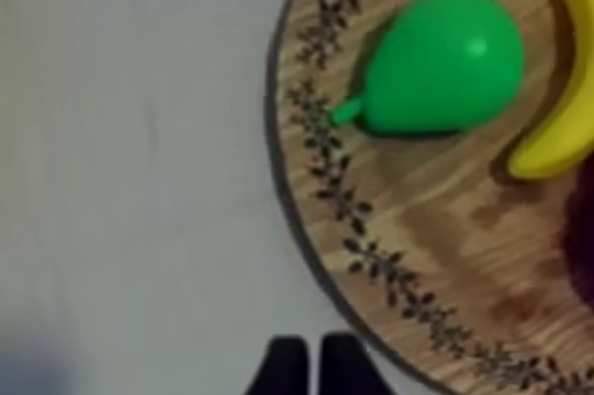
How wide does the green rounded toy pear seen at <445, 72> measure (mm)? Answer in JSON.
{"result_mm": 65}
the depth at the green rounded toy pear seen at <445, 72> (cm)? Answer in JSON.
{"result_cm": 35.4}
